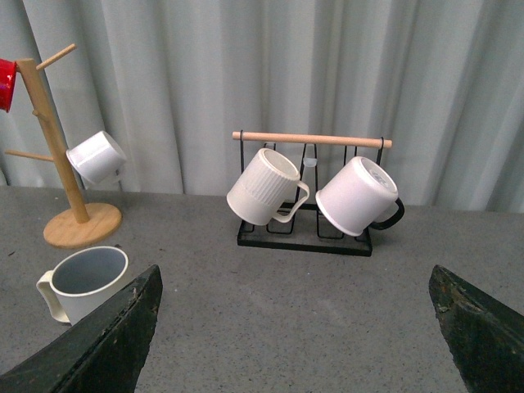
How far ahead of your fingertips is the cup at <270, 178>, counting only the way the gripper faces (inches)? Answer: 13.6 in
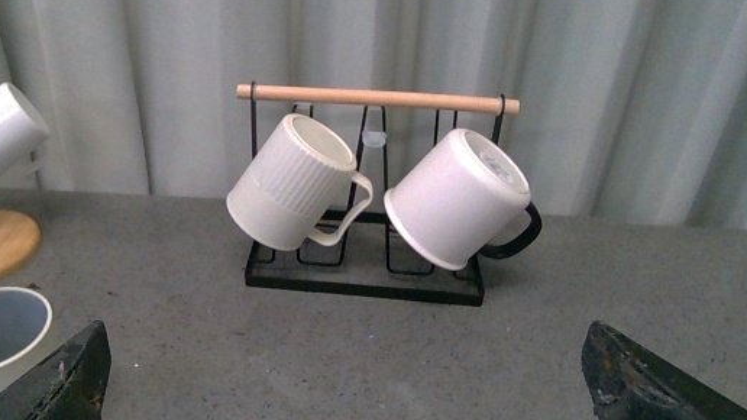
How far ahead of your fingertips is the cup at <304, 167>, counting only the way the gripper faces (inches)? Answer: 13.6 in
